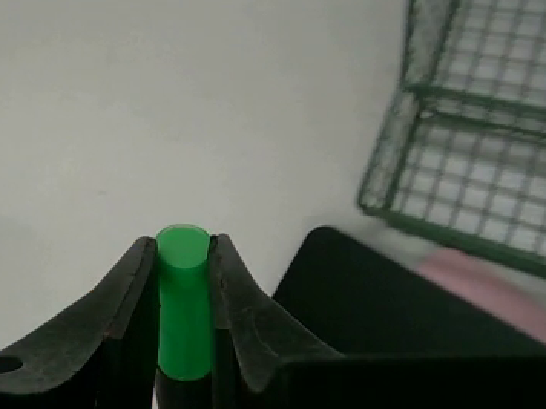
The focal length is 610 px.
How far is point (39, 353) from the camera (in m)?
0.079
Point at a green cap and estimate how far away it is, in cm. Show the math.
Position in the image: (181, 244)
Edges: (183, 225), (185, 380)
Apparent size = sqrt((185 - 183)**2 + (380 - 225)**2) = 155 px
Physical size ~ 3.8 cm
Distance from the camera = focal length * physical size / apparent size = 610 * 3.8 / 155 = 15.0 cm
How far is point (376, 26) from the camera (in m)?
0.332
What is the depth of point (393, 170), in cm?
30.7
